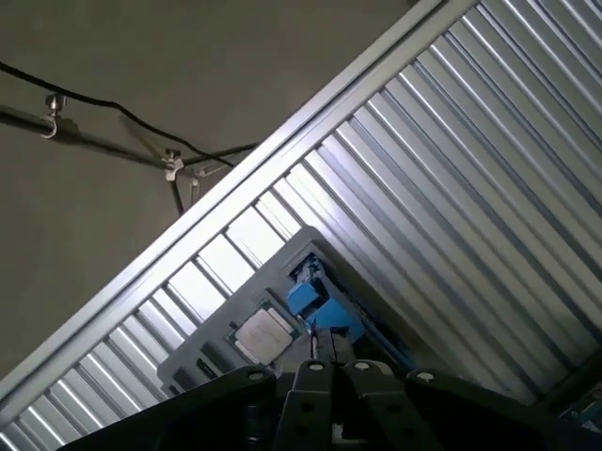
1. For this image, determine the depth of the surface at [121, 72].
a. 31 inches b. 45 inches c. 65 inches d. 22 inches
b
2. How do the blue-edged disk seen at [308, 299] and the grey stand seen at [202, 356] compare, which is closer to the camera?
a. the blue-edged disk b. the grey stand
a
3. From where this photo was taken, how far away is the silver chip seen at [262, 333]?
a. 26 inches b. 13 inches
b
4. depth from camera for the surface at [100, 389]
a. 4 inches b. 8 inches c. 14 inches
c
